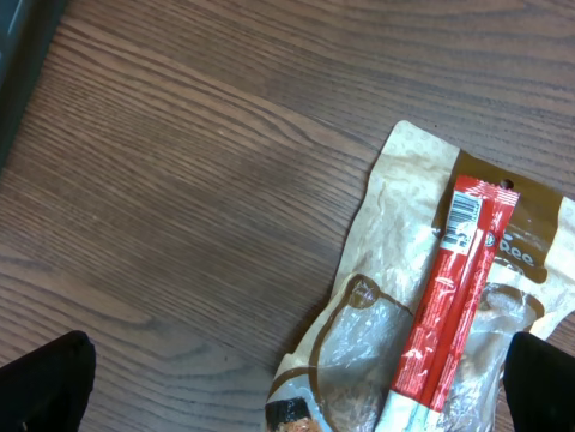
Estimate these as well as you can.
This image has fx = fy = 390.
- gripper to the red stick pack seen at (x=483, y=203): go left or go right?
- right
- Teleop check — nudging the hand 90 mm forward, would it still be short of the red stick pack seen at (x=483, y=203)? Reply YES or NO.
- YES
